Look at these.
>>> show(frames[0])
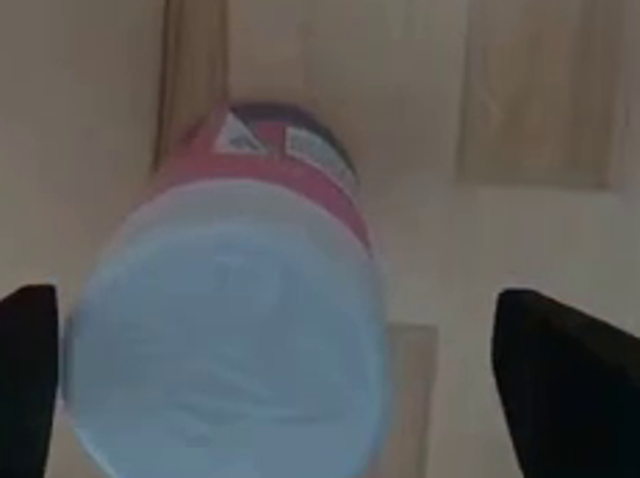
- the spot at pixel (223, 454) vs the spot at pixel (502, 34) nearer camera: The spot at pixel (223, 454).
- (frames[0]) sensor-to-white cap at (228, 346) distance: 97mm.
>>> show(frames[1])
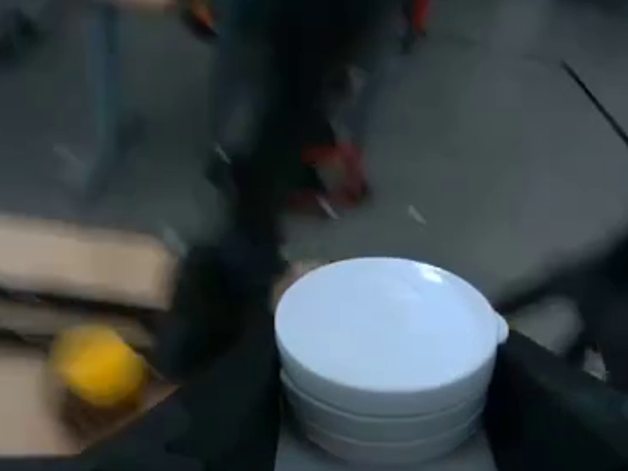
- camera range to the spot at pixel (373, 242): 2250mm.
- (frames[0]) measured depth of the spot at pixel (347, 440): 100mm.
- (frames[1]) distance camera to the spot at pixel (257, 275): 457mm.
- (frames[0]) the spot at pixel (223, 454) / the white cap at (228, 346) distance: 13mm.
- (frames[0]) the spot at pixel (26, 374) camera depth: 87mm.
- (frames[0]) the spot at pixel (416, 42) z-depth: 165mm.
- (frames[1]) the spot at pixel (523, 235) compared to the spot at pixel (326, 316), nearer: The spot at pixel (326, 316).
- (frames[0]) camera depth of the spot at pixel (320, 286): 96mm.
